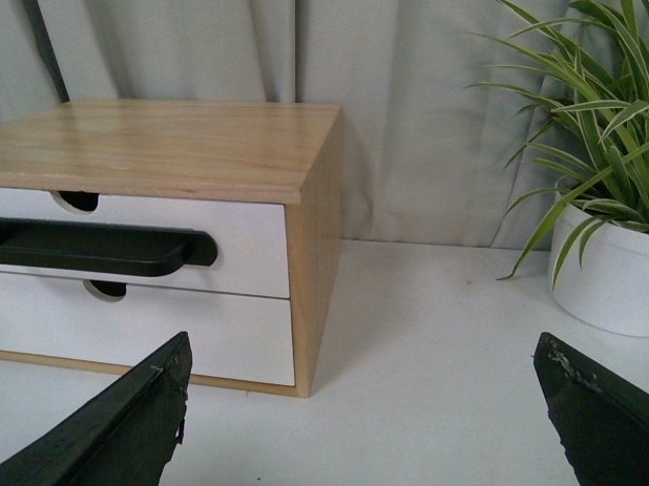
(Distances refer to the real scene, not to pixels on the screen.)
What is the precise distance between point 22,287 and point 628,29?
62.6 cm

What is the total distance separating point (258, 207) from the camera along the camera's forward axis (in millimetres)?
285

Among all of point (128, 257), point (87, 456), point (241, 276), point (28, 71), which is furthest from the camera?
point (28, 71)

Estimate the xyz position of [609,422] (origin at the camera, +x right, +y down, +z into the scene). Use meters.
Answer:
(0.053, 0.033, 0.077)

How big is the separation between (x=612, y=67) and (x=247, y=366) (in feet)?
1.637

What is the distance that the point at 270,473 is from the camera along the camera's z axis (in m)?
0.324

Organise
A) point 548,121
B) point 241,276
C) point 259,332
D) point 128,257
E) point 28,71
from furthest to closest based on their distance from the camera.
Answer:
point 28,71 → point 548,121 → point 259,332 → point 241,276 → point 128,257

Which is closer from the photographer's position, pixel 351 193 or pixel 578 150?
pixel 578 150

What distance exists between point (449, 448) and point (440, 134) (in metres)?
0.364

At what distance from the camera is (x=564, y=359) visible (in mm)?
88

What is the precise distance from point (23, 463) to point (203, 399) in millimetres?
349

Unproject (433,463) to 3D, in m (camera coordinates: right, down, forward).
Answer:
(0.087, 0.178, 0.333)

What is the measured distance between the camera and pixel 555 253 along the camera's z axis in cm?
50.5

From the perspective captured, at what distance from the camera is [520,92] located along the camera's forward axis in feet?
1.516

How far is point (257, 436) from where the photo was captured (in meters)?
0.351

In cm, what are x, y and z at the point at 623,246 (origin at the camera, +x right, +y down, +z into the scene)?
(29.4, 0.3, 41.1)

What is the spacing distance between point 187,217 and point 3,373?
0.956ft

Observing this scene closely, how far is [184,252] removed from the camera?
29.9 centimetres

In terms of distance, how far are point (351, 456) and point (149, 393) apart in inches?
11.90

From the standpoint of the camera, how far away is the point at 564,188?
487mm

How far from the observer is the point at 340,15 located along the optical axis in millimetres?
461

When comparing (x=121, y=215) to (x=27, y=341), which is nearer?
(x=121, y=215)

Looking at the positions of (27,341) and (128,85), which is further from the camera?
(128,85)
